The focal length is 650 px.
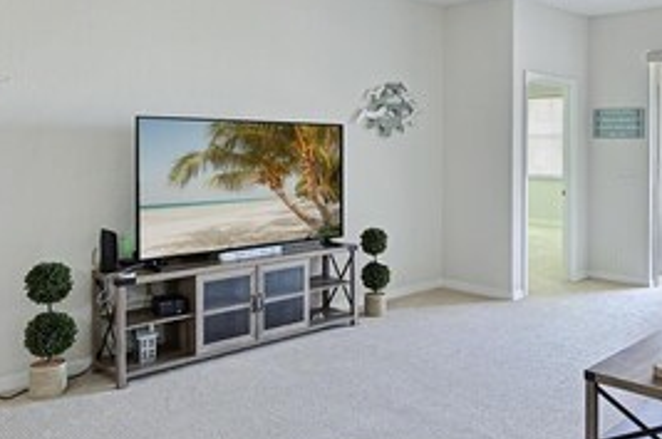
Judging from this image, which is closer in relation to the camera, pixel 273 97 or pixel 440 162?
pixel 273 97

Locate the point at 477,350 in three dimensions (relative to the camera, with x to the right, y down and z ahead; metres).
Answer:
(0.98, 0.84, 4.19)

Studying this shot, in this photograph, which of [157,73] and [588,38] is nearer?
[157,73]

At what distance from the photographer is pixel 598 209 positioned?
614 centimetres

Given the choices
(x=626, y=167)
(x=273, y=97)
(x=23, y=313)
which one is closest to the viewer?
(x=23, y=313)

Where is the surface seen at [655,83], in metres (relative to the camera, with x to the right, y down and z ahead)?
(3.09, -1.29, 5.63)

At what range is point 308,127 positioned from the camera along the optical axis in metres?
4.76

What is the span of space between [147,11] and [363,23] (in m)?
1.79

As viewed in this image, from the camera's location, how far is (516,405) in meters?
3.30

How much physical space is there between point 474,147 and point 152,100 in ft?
9.10

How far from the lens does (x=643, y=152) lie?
5739mm

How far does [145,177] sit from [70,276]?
661 millimetres

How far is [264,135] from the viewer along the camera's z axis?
4.54m

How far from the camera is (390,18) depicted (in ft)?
18.1

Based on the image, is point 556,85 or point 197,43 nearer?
point 197,43

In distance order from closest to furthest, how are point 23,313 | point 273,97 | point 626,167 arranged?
1. point 23,313
2. point 273,97
3. point 626,167

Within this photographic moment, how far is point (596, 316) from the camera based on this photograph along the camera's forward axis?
4870 mm

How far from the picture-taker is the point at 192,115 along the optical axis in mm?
4536

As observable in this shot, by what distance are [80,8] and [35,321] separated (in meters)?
1.78

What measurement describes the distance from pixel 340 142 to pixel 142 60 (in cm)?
148

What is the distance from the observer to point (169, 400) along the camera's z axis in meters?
3.71

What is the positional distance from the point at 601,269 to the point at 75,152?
4.72 meters

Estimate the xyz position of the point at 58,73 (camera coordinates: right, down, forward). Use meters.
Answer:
(-1.52, -0.87, 4.02)
